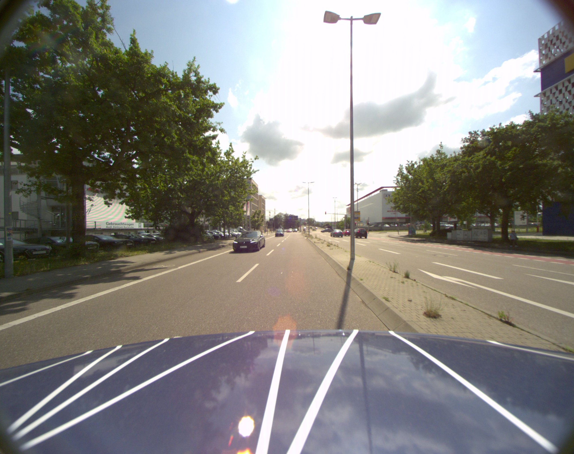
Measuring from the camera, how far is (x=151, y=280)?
704 centimetres

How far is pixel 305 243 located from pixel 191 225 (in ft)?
40.8

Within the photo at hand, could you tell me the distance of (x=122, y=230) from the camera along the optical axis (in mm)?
33384

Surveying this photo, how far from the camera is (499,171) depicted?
58.2 ft

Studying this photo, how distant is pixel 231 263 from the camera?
391 inches

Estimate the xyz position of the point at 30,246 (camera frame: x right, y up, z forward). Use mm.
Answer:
(-13726, -926, 10746)

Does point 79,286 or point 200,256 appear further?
point 200,256

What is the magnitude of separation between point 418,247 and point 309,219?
22.0m

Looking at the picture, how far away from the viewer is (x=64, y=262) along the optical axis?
933cm

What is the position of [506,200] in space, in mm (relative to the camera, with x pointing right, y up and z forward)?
(22679, 2955, 20930)

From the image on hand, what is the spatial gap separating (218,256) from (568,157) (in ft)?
101

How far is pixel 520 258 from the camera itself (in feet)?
38.9

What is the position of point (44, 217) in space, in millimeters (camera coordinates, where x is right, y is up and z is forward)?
(-32613, 1541, 26947)

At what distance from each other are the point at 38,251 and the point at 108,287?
8256 millimetres

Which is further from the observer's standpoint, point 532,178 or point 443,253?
point 532,178

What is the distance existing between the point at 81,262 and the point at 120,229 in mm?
30040

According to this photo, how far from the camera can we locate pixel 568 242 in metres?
19.5

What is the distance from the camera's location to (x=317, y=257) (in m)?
11.0

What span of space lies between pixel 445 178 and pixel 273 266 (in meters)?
27.7

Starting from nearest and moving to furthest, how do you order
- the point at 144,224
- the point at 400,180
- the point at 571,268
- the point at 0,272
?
1. the point at 0,272
2. the point at 571,268
3. the point at 400,180
4. the point at 144,224

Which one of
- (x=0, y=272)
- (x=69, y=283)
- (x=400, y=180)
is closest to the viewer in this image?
(x=69, y=283)

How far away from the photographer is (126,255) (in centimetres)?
1208

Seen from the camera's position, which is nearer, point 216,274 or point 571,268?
point 216,274
